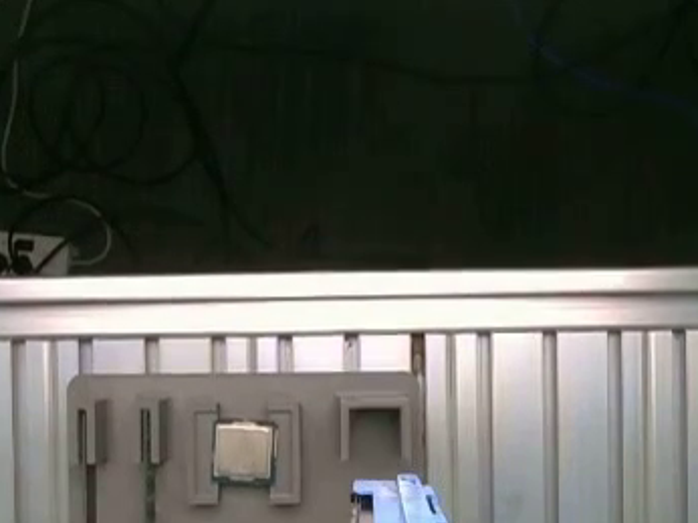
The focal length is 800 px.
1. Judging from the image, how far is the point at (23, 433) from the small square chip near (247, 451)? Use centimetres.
About 14.0 centimetres, straight-line.
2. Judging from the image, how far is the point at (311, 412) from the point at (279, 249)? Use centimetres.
About 87.7 centimetres, straight-line.
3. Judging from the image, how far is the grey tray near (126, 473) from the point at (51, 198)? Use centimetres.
About 97.7 centimetres, straight-line.
